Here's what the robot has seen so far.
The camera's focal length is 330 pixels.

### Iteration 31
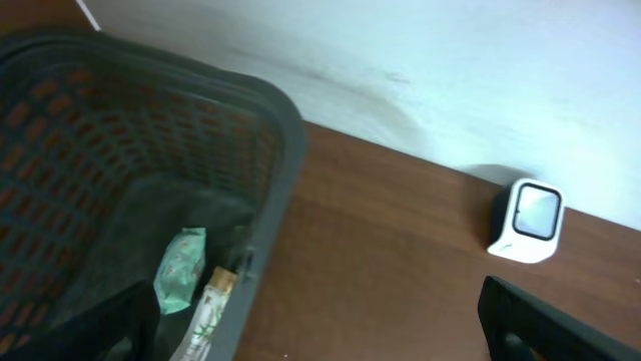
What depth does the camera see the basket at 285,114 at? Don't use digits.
Thirty centimetres

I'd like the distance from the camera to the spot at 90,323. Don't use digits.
Seven centimetres


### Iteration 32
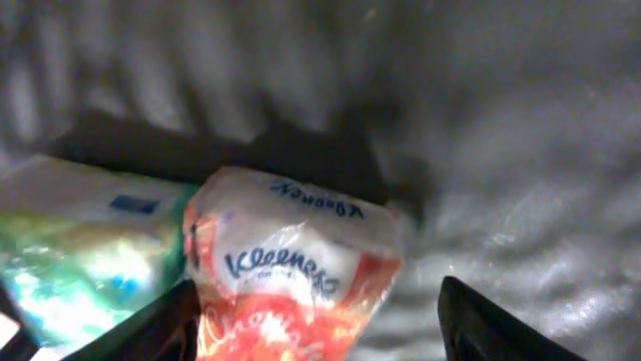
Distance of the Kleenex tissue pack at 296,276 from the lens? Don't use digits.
Eight centimetres

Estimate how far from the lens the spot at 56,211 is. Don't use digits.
Eight centimetres


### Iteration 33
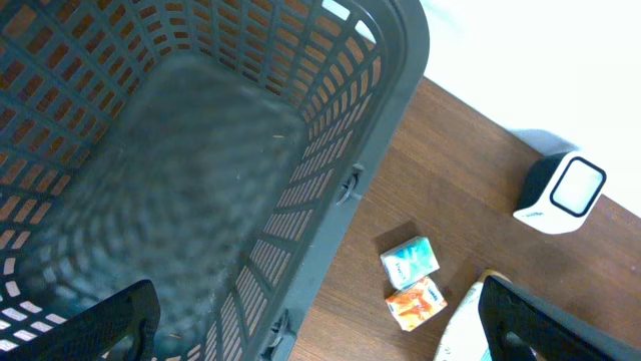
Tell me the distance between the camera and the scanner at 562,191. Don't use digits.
Fifty-one centimetres

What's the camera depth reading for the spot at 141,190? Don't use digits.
Forty-one centimetres


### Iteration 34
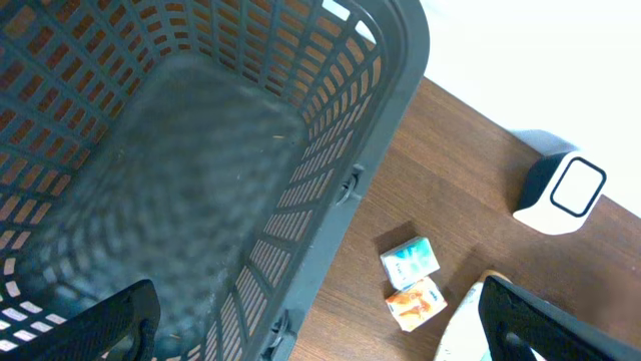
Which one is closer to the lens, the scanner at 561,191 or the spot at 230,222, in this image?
The spot at 230,222

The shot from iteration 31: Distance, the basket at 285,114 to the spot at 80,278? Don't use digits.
Thirty-nine centimetres

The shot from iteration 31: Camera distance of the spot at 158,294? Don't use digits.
Forty-one centimetres

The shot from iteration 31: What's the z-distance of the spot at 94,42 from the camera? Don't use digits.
Thirty-one centimetres

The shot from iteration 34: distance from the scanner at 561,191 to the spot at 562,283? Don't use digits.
Eighteen centimetres

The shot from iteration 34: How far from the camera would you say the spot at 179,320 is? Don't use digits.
Forty centimetres

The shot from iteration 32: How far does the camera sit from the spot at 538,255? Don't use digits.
Ten centimetres

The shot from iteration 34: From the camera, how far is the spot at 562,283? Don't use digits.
Fifty-seven centimetres

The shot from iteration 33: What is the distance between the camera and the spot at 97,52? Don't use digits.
Thirty-two centimetres

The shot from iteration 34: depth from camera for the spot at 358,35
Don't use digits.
Twenty-eight centimetres

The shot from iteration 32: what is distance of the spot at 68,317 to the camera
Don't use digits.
Nine centimetres

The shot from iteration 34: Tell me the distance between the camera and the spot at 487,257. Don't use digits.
Fifty-five centimetres

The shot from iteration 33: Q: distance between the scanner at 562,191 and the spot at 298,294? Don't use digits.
Fifty-one centimetres

